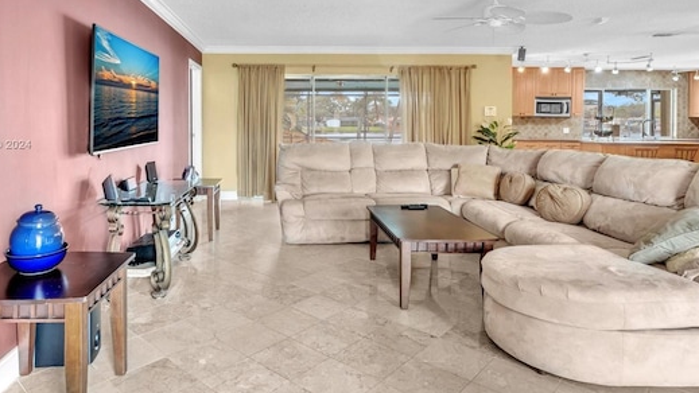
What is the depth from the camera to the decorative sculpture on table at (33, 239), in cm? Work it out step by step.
Edge pixels: (37, 204), (37, 275)
True span across the view ~ 29.9 cm
Span in the image = 275 - 204 = 71 px
Focal length ~ 410 px
Depth = focal length * true span / span in the image = 410 * 29.9 / 71 = 172.7 cm
